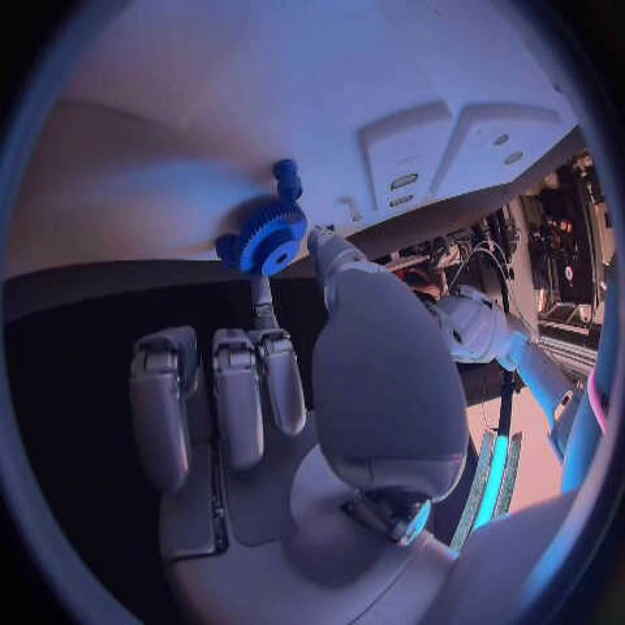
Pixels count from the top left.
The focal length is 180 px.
Input: Depth estimate for the point at (198,238), please.
(1) 0.069 metres
(2) 0.040 metres
(3) 0.118 metres
(4) 0.203 metres
Output: 3
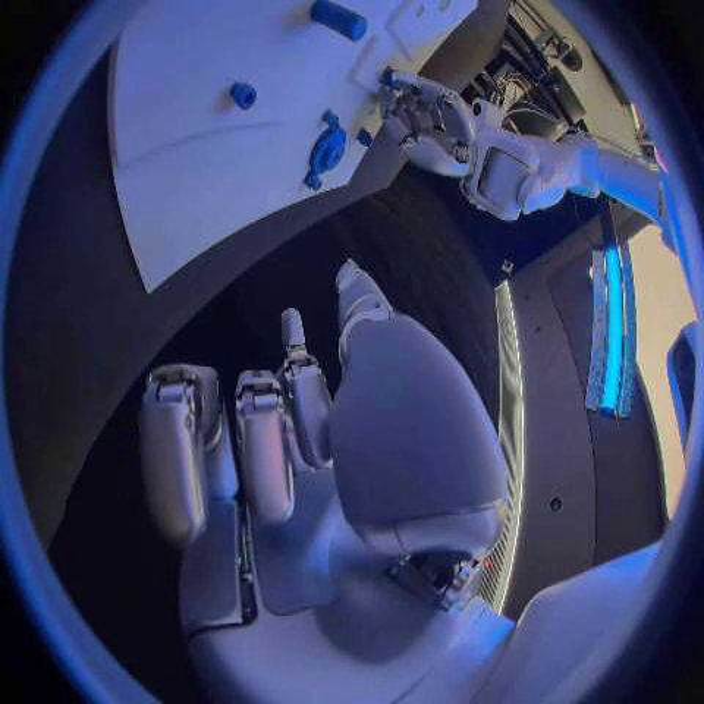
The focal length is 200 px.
Input: Depth estimate for the board seen at (191,176), please.
(1) 0.101 metres
(2) 0.048 metres
(3) 0.211 metres
(4) 0.443 metres
Output: 1
